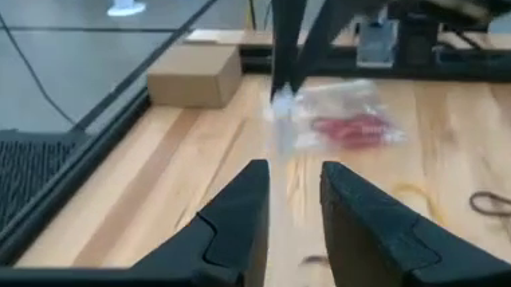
estimated width of the small brown cardboard box located at (193, 75):
13.3 cm
viewer distance to the small brown cardboard box located at (193, 75):
58.2 cm
